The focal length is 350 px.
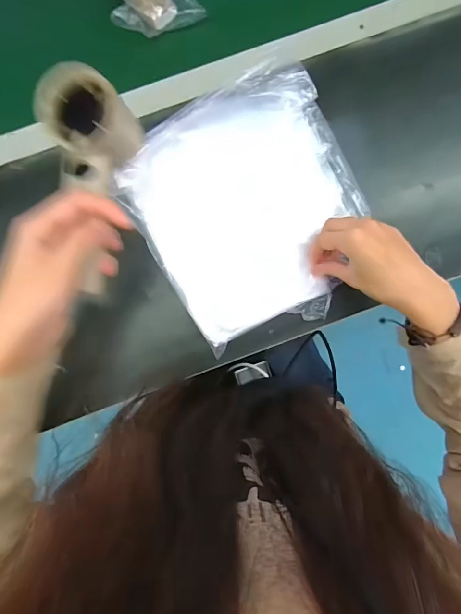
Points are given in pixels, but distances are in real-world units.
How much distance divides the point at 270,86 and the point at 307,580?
1.474 ft

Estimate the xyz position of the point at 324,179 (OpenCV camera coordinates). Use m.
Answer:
(0.110, -0.151, 0.415)

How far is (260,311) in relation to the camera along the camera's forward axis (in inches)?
16.66

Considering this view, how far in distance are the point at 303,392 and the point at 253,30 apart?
526 millimetres

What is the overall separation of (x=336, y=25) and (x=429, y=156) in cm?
18.8

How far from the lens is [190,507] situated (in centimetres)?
23.4

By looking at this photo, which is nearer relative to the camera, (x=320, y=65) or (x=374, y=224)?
(x=374, y=224)

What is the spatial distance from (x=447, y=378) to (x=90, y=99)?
0.40 meters

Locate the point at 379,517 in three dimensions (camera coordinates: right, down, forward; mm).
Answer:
(82, 116, 195)

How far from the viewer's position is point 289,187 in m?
0.42

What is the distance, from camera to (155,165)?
396 millimetres

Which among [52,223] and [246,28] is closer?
[52,223]

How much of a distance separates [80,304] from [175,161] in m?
0.21

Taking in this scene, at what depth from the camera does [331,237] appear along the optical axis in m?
0.36

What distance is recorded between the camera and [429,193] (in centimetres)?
43.2

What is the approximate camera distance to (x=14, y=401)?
273mm

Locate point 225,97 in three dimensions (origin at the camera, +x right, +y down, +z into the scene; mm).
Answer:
(-6, -239, 398)

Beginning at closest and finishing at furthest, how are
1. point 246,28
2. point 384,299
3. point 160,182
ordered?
point 384,299 → point 160,182 → point 246,28

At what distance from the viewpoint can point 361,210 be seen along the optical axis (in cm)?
41.1

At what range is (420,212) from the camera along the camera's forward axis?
1.429 ft

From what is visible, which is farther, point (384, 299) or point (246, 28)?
point (246, 28)

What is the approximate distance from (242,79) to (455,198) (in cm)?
29.0

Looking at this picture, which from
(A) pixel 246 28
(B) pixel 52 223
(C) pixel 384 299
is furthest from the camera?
(A) pixel 246 28
